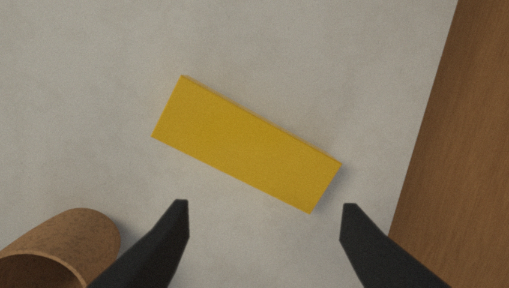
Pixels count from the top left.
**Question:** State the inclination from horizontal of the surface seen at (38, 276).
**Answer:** 84 deg.

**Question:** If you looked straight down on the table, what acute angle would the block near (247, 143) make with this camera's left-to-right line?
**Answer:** 29 deg.

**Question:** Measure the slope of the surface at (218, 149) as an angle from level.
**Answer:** 0 deg.

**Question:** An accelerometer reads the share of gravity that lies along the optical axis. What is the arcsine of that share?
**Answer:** 75 deg.

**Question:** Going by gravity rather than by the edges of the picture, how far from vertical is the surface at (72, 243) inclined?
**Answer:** 1 deg.

